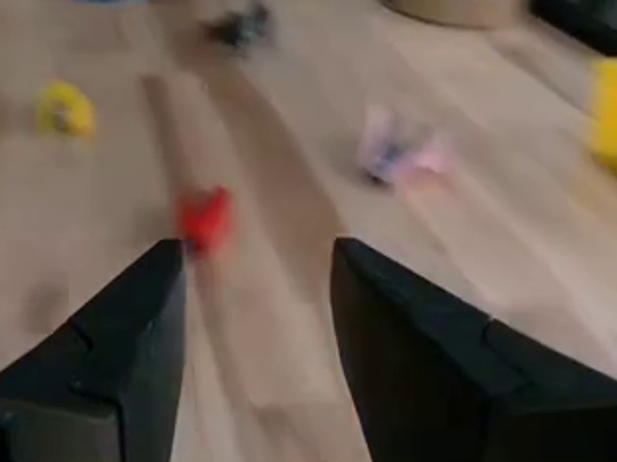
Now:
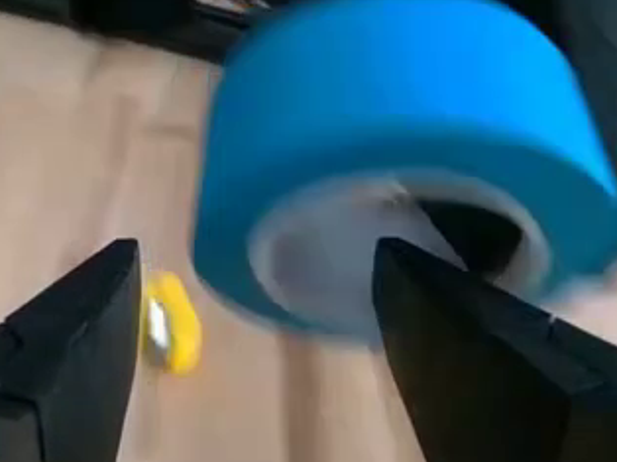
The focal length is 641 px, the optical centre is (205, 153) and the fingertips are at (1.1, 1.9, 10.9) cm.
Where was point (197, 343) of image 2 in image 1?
[92, 116]
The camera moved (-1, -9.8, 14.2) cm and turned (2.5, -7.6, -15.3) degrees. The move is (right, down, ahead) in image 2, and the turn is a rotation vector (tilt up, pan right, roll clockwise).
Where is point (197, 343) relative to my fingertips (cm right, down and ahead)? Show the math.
Same point in image 1: (92, 116)
Lens distortion: small
With the camera's turn undone = (92, 116) rotated by (-2.5, 7.6, 15.3) degrees = (187, 127)
Parallax in y = 127 - 343 = -216 px
Pixels from centre = 127 - 153 = -26 px
Depth = (focal length · move down - pixels from centre · move ahead) / parallax = (641 · (-9.8) - (-26) · 14.2) / (-216) = (-6281.8 - (-369.2)) / (-216) = -5912.6 / (-216) = 27.4 cm
Right of the camera = (x - centre x) · depth / focal length = (197 - 205) · 27.4 / 641 = -0.3 cm
Down from the camera = (y - centre y) · depth / focal length = (343 - 153) · 27.4 / 641 = 8.1 cm
From the fingertips = (right, down, depth) - fingertips = (-0.3, 8.1, 27.4) - (1.1, 1.9, 10.9) = (-1.4, 6.2, 16.5) cm
Between the fingers? no
